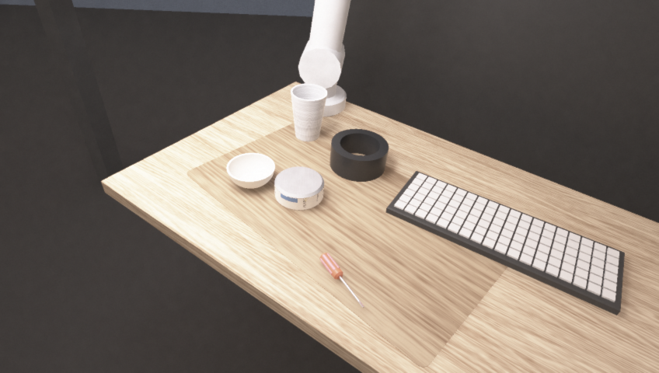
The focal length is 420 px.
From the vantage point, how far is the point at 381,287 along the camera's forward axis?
1.947 ft

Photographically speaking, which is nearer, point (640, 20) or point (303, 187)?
point (303, 187)

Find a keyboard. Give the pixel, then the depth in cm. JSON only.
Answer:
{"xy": [514, 239], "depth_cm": 66.1}

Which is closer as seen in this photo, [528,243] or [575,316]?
[575,316]

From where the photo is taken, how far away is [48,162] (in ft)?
6.26

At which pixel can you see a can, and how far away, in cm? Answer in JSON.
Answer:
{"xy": [299, 188], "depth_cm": 69.6}

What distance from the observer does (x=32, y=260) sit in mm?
1476

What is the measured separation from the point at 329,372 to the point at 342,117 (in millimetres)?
760

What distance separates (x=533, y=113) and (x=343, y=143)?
0.49 meters

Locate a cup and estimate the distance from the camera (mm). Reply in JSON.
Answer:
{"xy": [308, 110], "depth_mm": 815}

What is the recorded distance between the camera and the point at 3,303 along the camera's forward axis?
1338 mm

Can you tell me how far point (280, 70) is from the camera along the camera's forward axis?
2838mm

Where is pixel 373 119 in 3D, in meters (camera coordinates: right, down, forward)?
(0.101, -0.155, 0.963)

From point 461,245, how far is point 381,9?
27.08 inches

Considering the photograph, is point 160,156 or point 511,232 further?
point 160,156

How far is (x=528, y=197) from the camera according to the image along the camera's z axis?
30.52 inches

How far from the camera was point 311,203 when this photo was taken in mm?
699

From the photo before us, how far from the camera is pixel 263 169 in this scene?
771 millimetres

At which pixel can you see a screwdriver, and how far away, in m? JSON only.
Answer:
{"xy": [336, 271], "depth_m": 0.591}

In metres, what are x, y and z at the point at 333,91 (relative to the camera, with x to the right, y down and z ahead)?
(0.010, -0.217, 0.953)

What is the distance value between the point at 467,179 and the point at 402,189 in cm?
15.1
